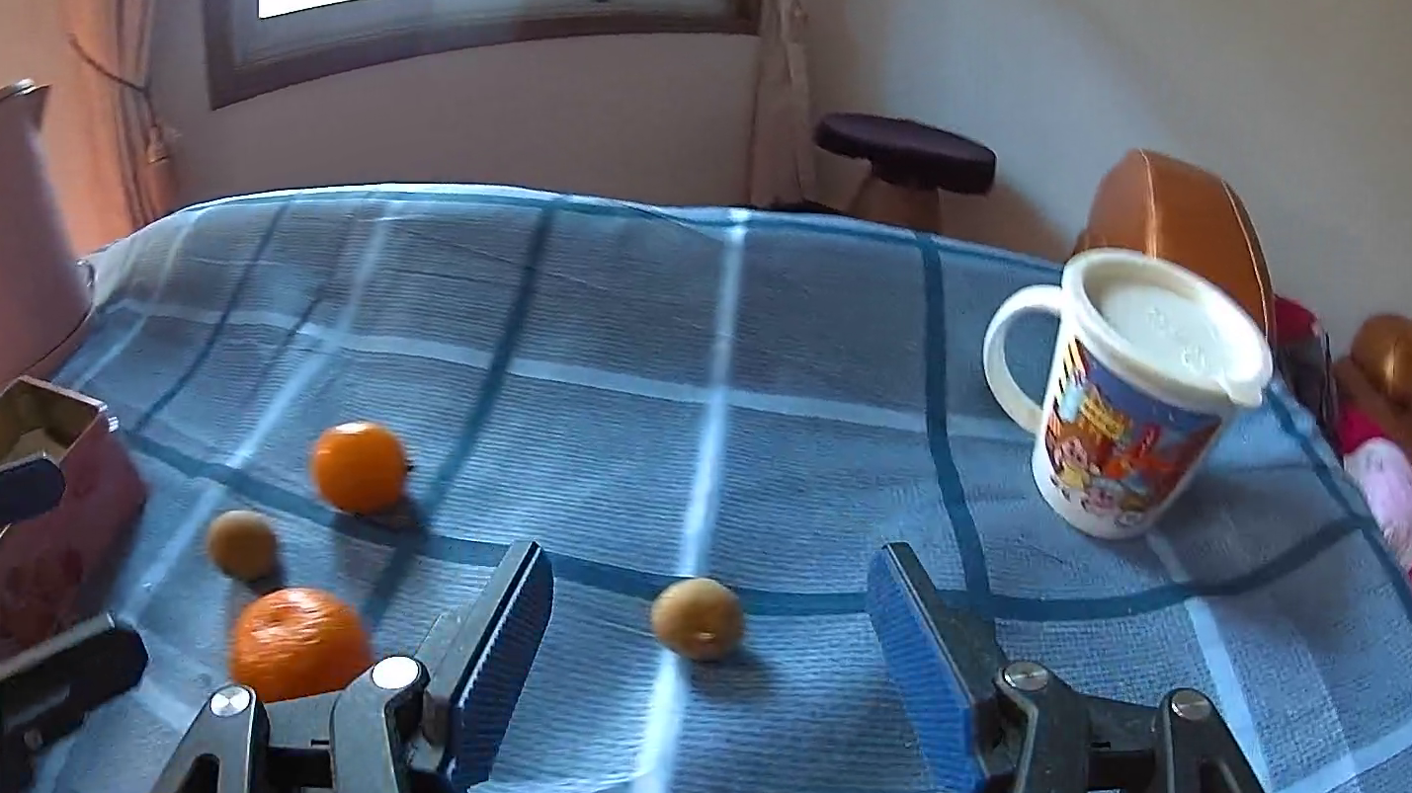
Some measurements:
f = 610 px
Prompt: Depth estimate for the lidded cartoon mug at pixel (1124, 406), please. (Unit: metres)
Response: 0.178 metres

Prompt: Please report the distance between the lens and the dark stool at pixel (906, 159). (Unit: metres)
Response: 1.673 metres

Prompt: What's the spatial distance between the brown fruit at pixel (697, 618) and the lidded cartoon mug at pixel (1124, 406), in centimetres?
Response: 16.3 centimetres

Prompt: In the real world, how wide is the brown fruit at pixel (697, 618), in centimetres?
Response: 2.7 centimetres

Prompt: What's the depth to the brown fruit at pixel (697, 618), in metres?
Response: 0.166 metres

